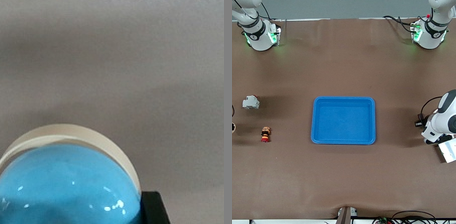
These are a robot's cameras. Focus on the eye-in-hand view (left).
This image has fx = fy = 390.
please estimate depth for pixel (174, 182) 23.9 cm
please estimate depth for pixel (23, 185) 13.4 cm
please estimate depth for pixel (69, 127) 15.9 cm
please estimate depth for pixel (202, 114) 22.7 cm
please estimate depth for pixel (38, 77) 22.0 cm
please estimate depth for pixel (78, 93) 22.3 cm
